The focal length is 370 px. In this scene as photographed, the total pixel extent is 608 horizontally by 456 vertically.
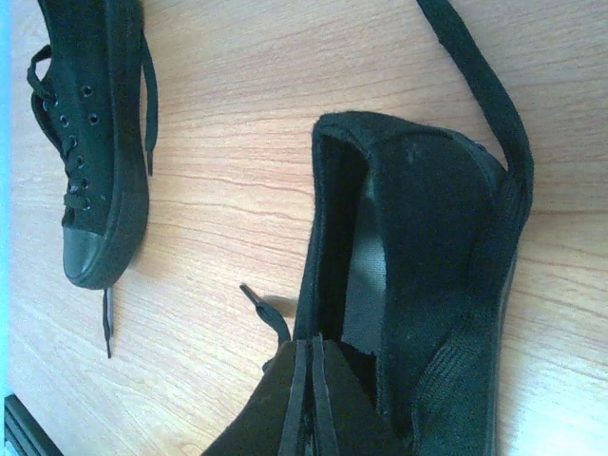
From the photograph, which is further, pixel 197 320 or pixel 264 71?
pixel 197 320

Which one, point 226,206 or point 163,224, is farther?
point 163,224

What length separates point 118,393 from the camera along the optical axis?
344 millimetres

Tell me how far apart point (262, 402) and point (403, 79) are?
0.489ft

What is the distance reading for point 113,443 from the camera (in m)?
0.352

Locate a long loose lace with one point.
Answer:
[475, 76]

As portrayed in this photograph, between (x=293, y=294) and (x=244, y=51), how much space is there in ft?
0.489

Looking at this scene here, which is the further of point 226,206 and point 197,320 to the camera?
point 197,320

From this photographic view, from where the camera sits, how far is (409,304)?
115 mm

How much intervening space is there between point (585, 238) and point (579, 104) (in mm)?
46

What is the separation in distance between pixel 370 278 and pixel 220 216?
13.2 cm

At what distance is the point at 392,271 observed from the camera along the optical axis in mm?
112

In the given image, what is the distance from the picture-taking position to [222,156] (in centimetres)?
24.2

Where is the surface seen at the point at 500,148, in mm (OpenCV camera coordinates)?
(75, -30, 141)

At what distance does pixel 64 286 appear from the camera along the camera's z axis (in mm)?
419

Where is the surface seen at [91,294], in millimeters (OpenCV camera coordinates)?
(-216, 69, 375)

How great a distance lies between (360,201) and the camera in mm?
138

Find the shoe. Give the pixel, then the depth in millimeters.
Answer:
(427, 266), 113 millimeters

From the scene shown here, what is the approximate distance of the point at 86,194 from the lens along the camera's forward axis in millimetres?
276
